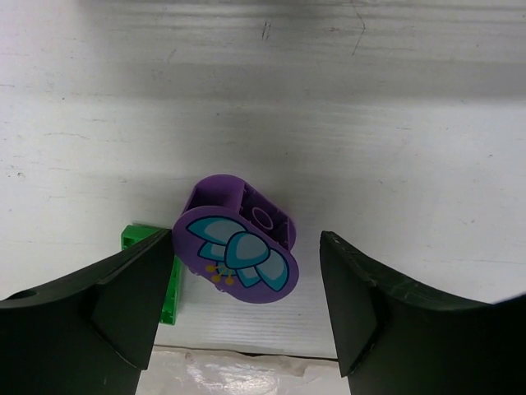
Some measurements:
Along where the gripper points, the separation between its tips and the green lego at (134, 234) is 0.4 in.
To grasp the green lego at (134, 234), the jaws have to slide left.
